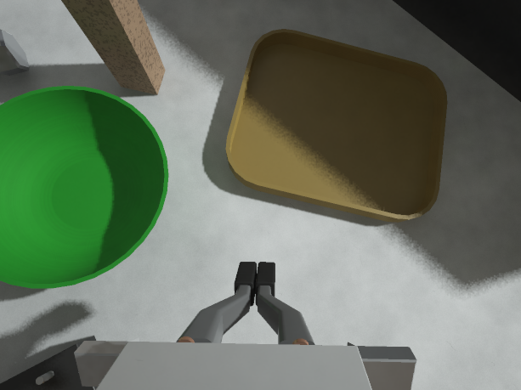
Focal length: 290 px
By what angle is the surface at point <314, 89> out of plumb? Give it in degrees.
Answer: 90 degrees
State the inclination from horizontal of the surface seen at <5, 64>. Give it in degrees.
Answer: 60 degrees
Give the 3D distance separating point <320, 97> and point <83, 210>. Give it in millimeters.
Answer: 237 mm
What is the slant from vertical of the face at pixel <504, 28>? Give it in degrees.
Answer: 0 degrees
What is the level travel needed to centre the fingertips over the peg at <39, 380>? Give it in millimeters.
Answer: 153 mm
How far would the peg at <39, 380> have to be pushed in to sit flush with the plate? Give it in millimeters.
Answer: 11 mm
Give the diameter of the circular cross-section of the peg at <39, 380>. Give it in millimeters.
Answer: 5 mm
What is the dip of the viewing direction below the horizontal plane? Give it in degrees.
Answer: 76 degrees
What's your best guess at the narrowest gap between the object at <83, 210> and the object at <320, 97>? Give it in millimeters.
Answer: 51 mm
